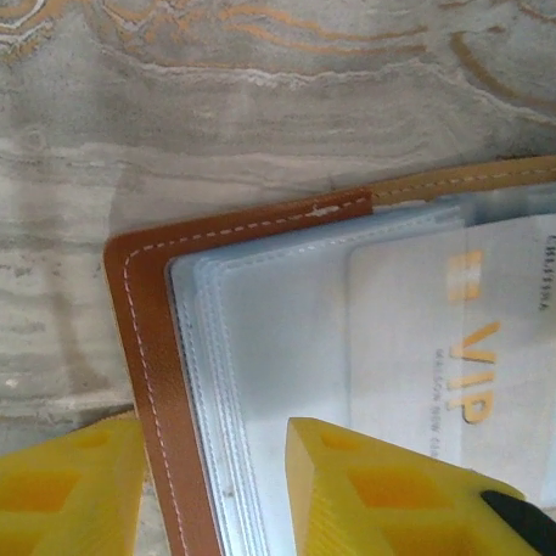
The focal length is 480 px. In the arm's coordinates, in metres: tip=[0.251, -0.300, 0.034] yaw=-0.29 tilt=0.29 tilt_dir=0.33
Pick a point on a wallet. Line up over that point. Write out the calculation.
Wallet: at (246, 313)
Where the gripper would land: (202, 412)
Error right in the picture ~ 0.009 m
Error up in the picture ~ 0.022 m
Picture right, in the arm's axes = (cos(yaw), sin(yaw)) = (cos(-0.29), sin(-0.29)) = (0.958, -0.286)
Picture up, in the arm's axes = (-sin(yaw), cos(yaw)) = (0.286, 0.958)
Move = error right * picture right + error up * picture up = 0.009 * (0.958, -0.286) + 0.022 * (0.286, 0.958) = (0.015, 0.019) m
Target = tip + move = (0.251, -0.300) + (0.015, 0.019) = (0.266, -0.281) m
Distance to move = sqrt(0.015**2 + 0.019**2) = 0.024 m
Lined up before the move (within 0.02 m)? 0.024 >= 0.02, so no
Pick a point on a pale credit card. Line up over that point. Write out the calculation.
Pale credit card: at (458, 318)
Where the gripper would land: (202, 412)
Error right in the picture ~ 0.056 m
Error up in the picture ~ 0.019 m
Picture right, in the arm's axes = (cos(yaw), sin(yaw)) = (cos(-0.29), sin(-0.29)) = (0.958, -0.286)
Picture up, in the arm's axes = (-sin(yaw), cos(yaw)) = (0.286, 0.958)
Move = error right * picture right + error up * picture up = 0.056 * (0.958, -0.286) + 0.019 * (0.286, 0.958) = (0.059, 0.002) m
Target = tip + move = (0.251, -0.300) + (0.059, 0.002) = (0.310, -0.298) m
Distance to move = sqrt(0.059**2 + 0.002**2) = 0.059 m
Lined up before the move (within 0.02 m)? 0.059 >= 0.02, so no
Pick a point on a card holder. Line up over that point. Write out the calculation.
Card holder: at (138, 257)
Where the gripper would land: (202, 412)
Error right in the picture ~ -0.012 m
Error up in the picture ~ 0.034 m
Picture right, in the arm's axes = (cos(yaw), sin(yaw)) = (cos(-0.29), sin(-0.29)) = (0.958, -0.286)
Picture up, in the arm's axes = (-sin(yaw), cos(yaw)) = (0.286, 0.958)
Move = error right * picture right + error up * picture up = -0.012 * (0.958, -0.286) + 0.034 * (0.286, 0.958) = (-0.002, 0.036) m
Target = tip + move = (0.251, -0.300) + (-0.002, 0.036) = (0.249, -0.264) m
Distance to move = sqrt((-0.002)**2 + 0.036**2) = 0.036 m
Lined up before the move (within 0.02 m)? 0.036 >= 0.02, so no
